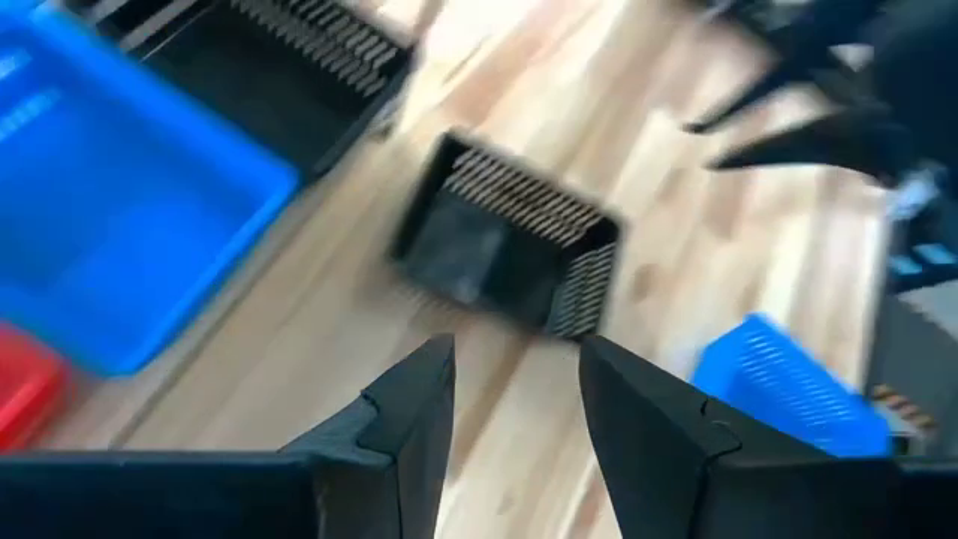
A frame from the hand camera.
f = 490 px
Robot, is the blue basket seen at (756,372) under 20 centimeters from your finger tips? No.
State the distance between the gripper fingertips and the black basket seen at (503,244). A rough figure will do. 29 centimeters.
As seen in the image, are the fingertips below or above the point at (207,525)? Above.
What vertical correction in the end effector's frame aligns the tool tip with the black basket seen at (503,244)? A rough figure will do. Down by 6 centimeters.
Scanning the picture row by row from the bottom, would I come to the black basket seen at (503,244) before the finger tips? No.
